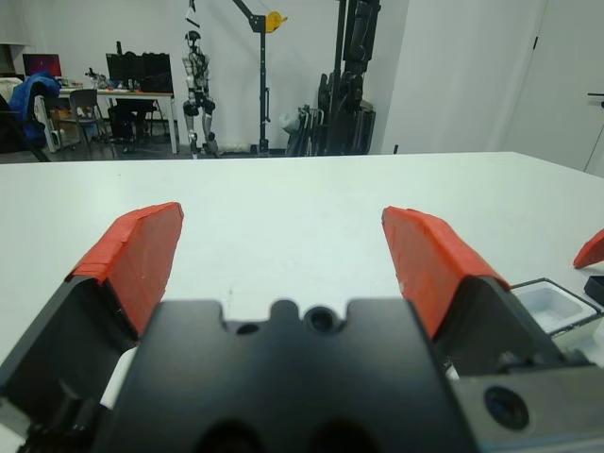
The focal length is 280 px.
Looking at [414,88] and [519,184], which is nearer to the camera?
[519,184]

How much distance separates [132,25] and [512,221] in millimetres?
3175

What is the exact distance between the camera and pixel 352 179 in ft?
1.74

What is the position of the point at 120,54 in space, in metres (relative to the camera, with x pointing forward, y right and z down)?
(2.404, -1.398, -1.565)

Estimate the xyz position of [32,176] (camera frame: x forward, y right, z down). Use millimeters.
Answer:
(434, -389, -95)

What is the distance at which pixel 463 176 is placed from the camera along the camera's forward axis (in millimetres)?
608

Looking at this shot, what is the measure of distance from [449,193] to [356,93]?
4.766ft

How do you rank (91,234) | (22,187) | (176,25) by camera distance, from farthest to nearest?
(176,25) > (22,187) > (91,234)

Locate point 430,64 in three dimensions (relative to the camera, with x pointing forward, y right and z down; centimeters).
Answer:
(218.7, 113.8, -133.8)

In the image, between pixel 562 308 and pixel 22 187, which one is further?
pixel 22 187

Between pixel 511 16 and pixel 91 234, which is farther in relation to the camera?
pixel 511 16

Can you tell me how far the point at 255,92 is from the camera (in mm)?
2370

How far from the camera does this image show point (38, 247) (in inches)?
10.64

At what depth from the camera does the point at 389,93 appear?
2.28 m

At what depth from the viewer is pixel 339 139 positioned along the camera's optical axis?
2028 millimetres

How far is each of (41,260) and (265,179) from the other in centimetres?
32.7

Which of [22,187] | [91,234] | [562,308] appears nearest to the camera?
[562,308]

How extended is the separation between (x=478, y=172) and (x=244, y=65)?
2.17 metres

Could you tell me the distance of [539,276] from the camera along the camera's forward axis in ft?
0.94

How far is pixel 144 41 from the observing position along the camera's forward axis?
8.175 feet

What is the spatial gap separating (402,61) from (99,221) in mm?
2514

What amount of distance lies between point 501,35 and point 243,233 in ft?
9.73

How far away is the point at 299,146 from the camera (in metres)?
2.50
